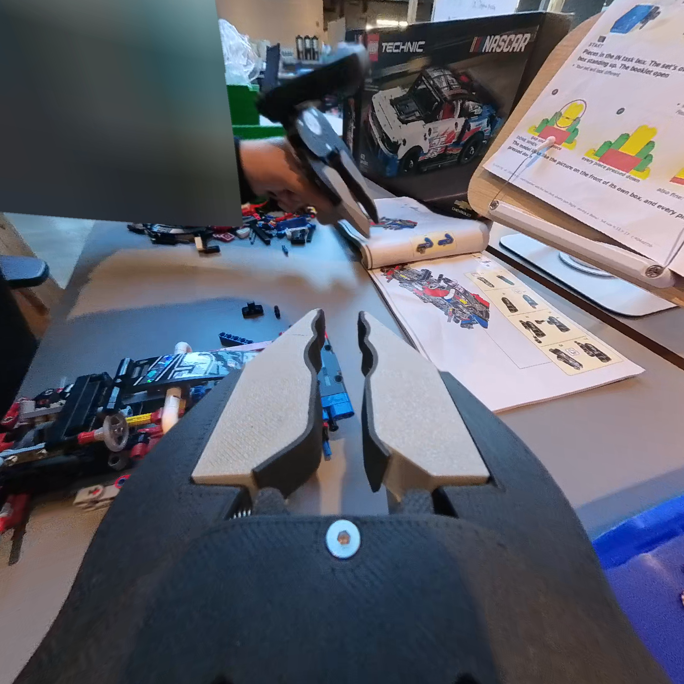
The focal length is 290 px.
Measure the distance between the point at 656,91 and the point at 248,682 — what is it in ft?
1.683

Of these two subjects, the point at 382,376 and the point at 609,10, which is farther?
the point at 609,10

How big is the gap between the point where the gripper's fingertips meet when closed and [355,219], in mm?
256

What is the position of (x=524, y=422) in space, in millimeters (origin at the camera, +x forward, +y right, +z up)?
(236, 150, -66)

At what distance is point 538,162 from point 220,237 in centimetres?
46.0

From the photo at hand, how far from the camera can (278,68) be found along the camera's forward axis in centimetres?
265.5

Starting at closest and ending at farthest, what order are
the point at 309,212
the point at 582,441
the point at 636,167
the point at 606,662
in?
the point at 606,662, the point at 582,441, the point at 636,167, the point at 309,212

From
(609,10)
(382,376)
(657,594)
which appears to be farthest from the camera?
(609,10)

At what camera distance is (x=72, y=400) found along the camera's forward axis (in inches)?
7.16

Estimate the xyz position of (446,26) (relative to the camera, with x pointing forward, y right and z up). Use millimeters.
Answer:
(457, 166, 502)

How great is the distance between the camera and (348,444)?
0.220 meters

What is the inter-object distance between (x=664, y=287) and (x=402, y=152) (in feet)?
1.725

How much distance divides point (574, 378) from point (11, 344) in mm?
532

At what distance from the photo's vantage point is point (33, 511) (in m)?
0.182

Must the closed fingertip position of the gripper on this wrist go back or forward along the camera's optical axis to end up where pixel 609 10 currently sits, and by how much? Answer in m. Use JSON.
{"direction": "forward", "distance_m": 0.174}

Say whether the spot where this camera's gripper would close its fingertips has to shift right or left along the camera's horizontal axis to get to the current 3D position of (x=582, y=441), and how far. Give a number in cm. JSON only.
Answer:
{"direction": "right", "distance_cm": 18.9}

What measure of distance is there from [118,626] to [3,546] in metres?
0.226

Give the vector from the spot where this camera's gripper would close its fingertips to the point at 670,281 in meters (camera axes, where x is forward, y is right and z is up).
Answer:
(0.118, 0.310, 0.043)

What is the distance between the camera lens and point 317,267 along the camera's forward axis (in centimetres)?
41.1

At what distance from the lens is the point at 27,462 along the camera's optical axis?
0.571 feet

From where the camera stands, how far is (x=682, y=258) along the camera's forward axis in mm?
265

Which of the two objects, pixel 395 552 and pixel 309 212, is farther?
pixel 309 212

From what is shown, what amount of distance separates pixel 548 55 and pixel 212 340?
21.56 inches

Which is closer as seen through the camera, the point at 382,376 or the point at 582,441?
the point at 382,376

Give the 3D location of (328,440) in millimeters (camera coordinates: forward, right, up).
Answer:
(204, -10, -70)

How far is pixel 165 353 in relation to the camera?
11.17 inches

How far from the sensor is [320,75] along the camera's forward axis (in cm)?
27.8
